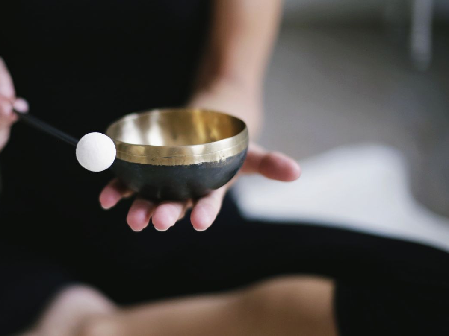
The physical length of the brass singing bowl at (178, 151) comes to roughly 10.8cm.
